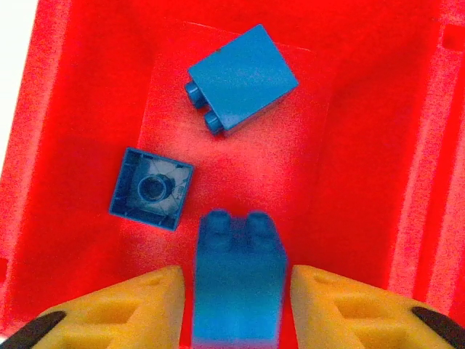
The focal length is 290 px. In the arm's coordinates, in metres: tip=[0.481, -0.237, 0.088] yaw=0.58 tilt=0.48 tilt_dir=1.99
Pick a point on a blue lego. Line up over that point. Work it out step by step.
Blue lego: at (239, 280)
Spot straight below the gripper: (237, 280)
Gap right in the picture ~ 0.000 m
Gap up in the picture ~ 0.001 m
Picture right, in the arm's axes = (cos(yaw), sin(yaw)) = (cos(0.58), sin(0.58)) = (0.836, 0.548)
Picture up, in the arm's axes = (-sin(yaw), cos(yaw)) = (-0.548, 0.836)
Move = gap right * picture right + gap up * picture up = 0.000 * (0.836, 0.548) + 0.001 * (-0.548, 0.836) = (-0.001, 0.001) m
Goal = tip + move = (0.481, -0.237) + (-0.001, 0.001) = (0.480, -0.236) m
Length of the move = sqrt((-0.001)**2 + 0.001**2) = 0.001 m
Lined up to begin with (within 0.02 m)? 0.001 < 0.02, so yes
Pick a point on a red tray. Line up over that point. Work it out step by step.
Red tray: at (349, 145)
Spot straight below the gripper: (237, 280)
Gap right in the picture ~ 0.051 m
Gap up in the picture ~ 0.047 m
Picture right, in the arm's axes = (cos(yaw), sin(yaw)) = (cos(0.58), sin(0.58)) = (0.836, 0.548)
Picture up, in the arm's axes = (-sin(yaw), cos(yaw)) = (-0.548, 0.836)
Move = gap right * picture right + gap up * picture up = 0.051 * (0.836, 0.548) + 0.047 * (-0.548, 0.836) = (0.017, 0.067) m
Goal = tip + move = (0.481, -0.237) + (0.017, 0.067) = (0.498, -0.170) m
Length of the move = sqrt(0.017**2 + 0.067**2) = 0.069 m
Lined up to begin with (within 0.02 m)? 0.069 >= 0.02, so no
